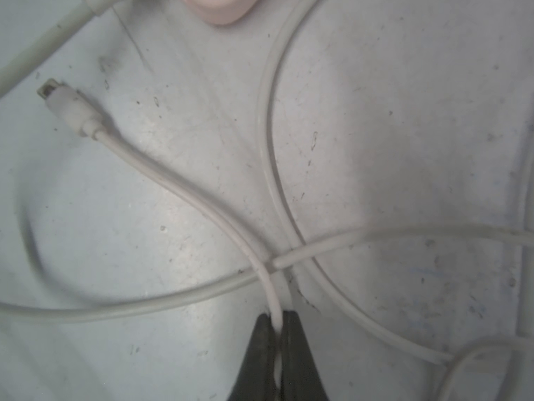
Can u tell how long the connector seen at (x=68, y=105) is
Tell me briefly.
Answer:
Looks like 2.9 centimetres.
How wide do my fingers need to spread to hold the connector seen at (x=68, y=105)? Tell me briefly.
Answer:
About 1.2 centimetres across.
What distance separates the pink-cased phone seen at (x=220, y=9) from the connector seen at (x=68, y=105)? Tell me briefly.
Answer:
Around 7.0 centimetres.
